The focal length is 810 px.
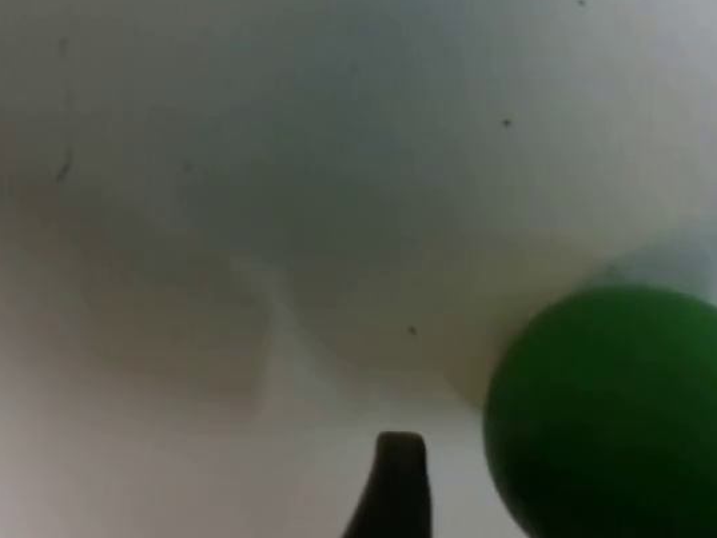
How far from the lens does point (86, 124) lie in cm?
11.6

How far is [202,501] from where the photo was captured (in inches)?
6.00

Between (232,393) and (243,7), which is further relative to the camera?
(232,393)

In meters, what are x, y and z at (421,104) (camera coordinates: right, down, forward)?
(0.009, -0.024, 0.117)

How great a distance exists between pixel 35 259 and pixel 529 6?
0.268 ft

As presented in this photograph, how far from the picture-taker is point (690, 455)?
0.103 meters

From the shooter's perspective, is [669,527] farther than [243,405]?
No

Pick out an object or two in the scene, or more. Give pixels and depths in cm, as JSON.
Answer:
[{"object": "ball", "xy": [632, 430], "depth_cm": 10.5}]

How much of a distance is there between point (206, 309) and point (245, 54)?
4.2 centimetres

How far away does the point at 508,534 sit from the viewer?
16.1 cm

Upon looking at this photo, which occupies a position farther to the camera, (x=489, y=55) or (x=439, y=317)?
(x=439, y=317)

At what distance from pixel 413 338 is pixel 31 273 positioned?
0.203 feet

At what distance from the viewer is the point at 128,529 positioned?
0.155m

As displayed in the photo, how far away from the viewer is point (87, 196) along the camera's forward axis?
0.121 meters

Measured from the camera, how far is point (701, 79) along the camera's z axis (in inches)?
4.65

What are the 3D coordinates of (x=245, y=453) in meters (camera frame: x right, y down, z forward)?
(-0.021, 0.033, 0.147)

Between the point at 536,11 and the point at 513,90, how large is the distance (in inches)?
0.43

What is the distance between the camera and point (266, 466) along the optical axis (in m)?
0.149
